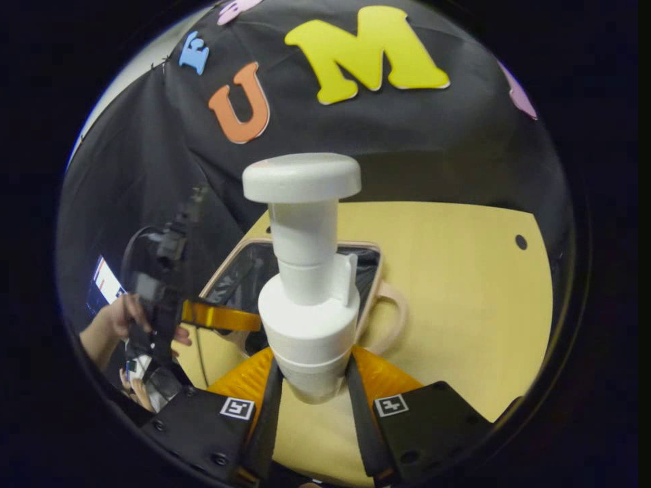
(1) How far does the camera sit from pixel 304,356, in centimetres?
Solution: 8.4 cm
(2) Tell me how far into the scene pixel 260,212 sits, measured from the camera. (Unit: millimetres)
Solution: 826 mm
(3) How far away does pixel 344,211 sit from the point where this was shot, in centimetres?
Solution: 63.0 cm
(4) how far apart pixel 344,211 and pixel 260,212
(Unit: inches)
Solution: 14.2 in
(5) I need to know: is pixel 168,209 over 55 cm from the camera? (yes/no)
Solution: yes
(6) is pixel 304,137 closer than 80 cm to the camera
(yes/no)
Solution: yes
